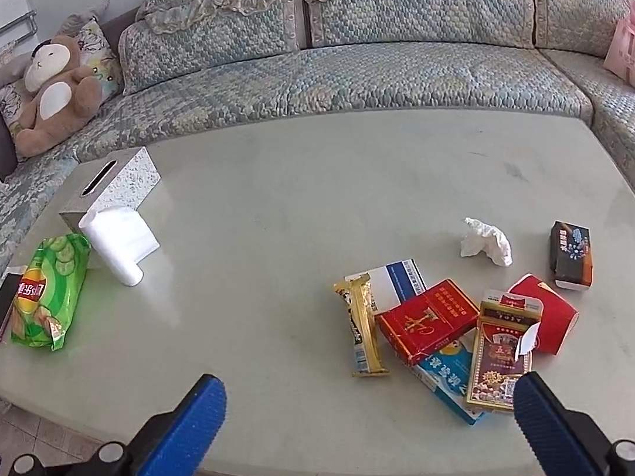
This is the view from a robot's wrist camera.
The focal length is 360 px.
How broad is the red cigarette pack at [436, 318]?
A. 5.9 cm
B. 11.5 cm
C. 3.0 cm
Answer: A
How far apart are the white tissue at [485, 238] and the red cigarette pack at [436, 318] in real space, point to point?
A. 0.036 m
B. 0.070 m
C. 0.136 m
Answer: C
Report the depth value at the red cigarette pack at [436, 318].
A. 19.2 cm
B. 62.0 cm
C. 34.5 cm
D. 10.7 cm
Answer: C
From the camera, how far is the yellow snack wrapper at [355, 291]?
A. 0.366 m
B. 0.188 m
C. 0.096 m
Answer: A
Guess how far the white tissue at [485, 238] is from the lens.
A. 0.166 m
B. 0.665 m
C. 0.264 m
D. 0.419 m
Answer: D
